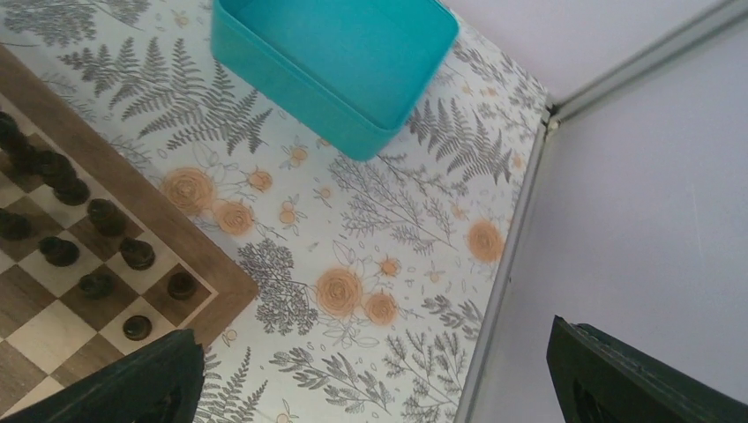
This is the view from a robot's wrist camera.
L/R offset from the fingertips to the board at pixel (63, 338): 7.4 in left
left-right and up-down from the gripper axis to the teal box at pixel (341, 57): 1.8 in left, 2.0 in up
distance camera to the board: 8.7 in
